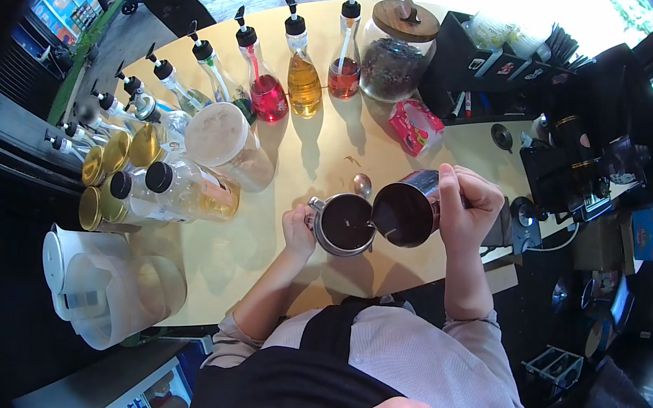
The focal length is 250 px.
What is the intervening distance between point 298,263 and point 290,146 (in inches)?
9.80

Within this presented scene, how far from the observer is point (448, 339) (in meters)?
0.239

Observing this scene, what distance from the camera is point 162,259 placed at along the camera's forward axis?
0.446 meters

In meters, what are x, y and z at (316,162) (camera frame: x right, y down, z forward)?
(-0.022, -0.087, 0.502)

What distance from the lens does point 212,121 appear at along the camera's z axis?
291 millimetres

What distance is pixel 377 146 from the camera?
507mm

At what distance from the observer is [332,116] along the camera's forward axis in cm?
51.5

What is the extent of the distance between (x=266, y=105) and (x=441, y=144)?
0.398 m

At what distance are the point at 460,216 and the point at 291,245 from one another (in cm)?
27.1

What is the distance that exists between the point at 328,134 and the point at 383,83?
0.164 metres

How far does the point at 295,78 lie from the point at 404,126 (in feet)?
0.809

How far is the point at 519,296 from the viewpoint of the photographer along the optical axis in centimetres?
138.2

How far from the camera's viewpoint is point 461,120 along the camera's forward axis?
0.489 meters

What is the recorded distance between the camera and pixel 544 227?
0.474m

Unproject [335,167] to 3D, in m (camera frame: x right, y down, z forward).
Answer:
(0.018, -0.075, 0.500)

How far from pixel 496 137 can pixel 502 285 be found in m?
1.042

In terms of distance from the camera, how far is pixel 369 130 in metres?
0.513

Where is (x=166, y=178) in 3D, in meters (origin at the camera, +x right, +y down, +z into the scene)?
(-0.207, -0.035, 0.266)
